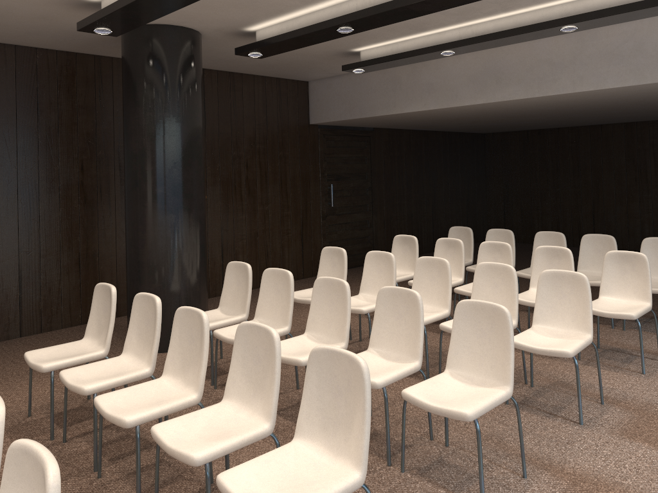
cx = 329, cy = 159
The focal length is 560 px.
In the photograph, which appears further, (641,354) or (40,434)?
(641,354)

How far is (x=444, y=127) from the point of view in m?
10.7

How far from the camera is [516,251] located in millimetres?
11057

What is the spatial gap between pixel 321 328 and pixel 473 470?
4.67ft

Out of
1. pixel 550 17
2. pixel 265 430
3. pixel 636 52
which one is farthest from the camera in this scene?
pixel 636 52

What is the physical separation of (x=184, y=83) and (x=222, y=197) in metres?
2.67

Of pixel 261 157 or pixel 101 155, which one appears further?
pixel 261 157

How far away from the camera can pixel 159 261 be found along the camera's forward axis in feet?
17.6

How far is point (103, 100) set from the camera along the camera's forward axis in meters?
6.75

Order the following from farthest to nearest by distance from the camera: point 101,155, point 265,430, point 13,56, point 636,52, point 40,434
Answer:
point 101,155 > point 13,56 > point 636,52 > point 40,434 > point 265,430

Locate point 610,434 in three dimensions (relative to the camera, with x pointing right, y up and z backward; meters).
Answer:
(1.74, -1.70, -3.49)

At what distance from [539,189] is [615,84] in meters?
6.55

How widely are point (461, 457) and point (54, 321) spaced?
487 centimetres

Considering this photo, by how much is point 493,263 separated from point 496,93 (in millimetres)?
2792

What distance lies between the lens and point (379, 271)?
5439 mm

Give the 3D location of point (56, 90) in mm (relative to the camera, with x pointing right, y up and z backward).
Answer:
(-3083, 780, -6380)

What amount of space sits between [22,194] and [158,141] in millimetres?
1895

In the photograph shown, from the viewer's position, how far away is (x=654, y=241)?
19.3ft

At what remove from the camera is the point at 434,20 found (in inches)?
220

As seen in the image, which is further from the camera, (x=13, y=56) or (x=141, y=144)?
(x=13, y=56)

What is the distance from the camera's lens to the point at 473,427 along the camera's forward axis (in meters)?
3.64

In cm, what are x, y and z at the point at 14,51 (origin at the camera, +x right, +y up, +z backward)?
(-340, 117, -609)

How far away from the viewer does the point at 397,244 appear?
6.79 m
